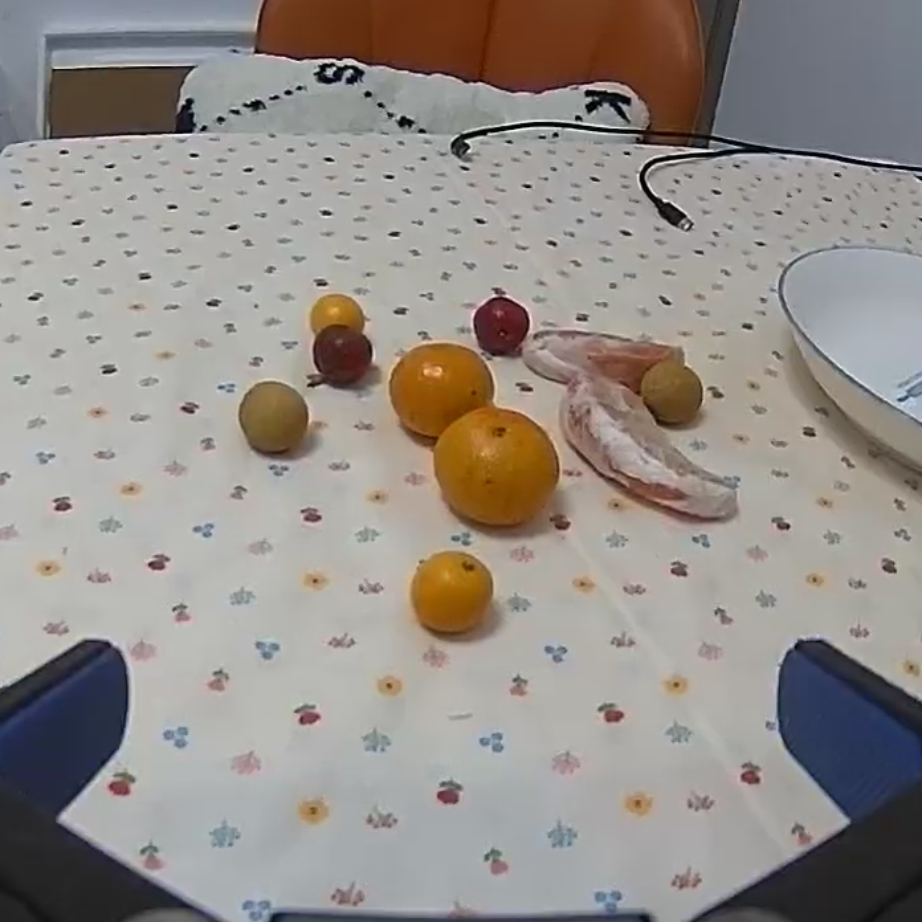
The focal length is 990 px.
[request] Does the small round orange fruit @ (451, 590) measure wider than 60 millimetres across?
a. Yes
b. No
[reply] b. No
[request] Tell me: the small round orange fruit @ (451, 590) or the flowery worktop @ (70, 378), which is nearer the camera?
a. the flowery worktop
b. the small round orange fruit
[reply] b. the small round orange fruit
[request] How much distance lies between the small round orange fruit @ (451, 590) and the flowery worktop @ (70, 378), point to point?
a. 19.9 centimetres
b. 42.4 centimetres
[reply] a. 19.9 centimetres
